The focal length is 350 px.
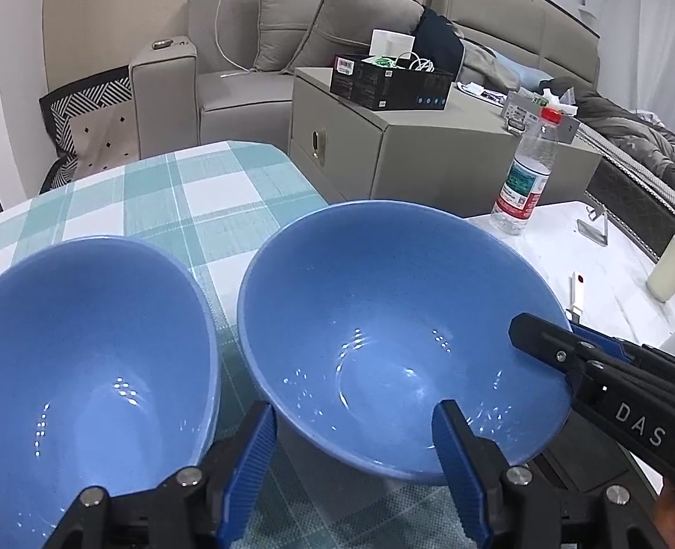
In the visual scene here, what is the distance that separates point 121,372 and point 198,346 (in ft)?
0.293

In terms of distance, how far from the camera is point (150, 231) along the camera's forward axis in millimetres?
311

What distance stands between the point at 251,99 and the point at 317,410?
1.015 m

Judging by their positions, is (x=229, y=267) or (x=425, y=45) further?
(x=425, y=45)

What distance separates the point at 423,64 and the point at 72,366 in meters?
0.660

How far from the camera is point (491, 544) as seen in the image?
5.3cm

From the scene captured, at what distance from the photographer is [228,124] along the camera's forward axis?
0.924 meters

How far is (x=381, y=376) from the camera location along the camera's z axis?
0.659 feet

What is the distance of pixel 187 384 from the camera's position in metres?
0.142

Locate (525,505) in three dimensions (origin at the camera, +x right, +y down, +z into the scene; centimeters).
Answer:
(4.1, 4.9, 5.6)

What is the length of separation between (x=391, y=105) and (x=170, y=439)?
531mm

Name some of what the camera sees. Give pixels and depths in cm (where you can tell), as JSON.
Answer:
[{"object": "grey cabinet", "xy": [415, 148], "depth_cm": 50.9}, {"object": "cup", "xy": [673, 268]}, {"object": "checked teal tablecloth", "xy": [175, 193], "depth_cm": 36.3}]

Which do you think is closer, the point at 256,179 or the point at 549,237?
the point at 256,179

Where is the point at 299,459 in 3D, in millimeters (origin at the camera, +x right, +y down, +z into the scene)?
(-23, 103, 178)

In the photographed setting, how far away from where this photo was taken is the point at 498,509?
0.195 feet

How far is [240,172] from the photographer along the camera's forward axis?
40.6cm

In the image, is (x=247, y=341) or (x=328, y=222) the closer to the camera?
(x=247, y=341)

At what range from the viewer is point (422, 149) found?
514mm
